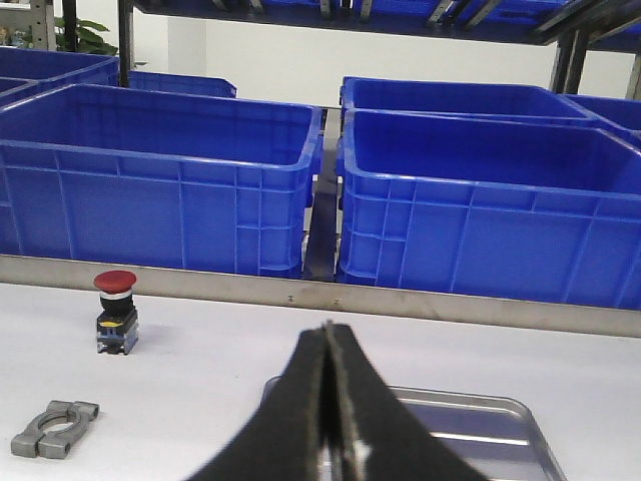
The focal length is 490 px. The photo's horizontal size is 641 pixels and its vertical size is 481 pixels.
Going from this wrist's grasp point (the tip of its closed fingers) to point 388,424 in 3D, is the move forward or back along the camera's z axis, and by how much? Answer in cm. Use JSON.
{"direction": "back", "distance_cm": 4.3}

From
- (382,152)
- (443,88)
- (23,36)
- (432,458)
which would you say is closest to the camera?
(432,458)

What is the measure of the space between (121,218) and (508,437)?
467 millimetres

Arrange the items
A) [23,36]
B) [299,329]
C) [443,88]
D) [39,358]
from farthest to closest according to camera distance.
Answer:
1. [23,36]
2. [443,88]
3. [299,329]
4. [39,358]

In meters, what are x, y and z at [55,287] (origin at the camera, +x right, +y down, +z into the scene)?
(-0.325, 0.072, 0.618)

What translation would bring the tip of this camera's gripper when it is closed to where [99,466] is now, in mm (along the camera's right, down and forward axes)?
(-159, 138, 240)

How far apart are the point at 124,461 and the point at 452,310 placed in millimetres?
392

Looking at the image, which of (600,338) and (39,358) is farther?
(600,338)

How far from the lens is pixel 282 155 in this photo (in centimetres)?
84.8

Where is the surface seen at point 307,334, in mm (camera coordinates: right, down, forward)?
(-2, 23, 108)

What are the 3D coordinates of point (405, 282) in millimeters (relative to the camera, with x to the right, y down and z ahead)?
(107, 65, 603)

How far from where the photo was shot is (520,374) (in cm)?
50.9

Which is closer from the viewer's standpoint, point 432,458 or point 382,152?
point 432,458

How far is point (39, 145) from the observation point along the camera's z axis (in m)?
0.557

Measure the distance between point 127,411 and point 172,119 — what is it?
1.790 ft

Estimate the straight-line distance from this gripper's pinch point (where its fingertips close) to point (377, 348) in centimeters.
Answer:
43.3

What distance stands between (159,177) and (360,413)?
0.523m

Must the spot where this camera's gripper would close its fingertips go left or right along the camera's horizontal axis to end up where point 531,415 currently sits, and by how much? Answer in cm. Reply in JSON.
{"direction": "right", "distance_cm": 18.0}

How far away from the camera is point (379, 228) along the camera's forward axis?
0.571 m

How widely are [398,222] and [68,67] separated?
94.1 cm

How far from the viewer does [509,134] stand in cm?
80.8

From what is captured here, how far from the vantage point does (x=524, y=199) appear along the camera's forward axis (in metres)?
0.542

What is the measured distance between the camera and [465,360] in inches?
20.68

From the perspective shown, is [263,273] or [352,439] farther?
[263,273]

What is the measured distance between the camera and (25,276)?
61.7 cm

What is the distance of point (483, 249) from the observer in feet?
1.886

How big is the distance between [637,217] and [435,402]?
312 mm
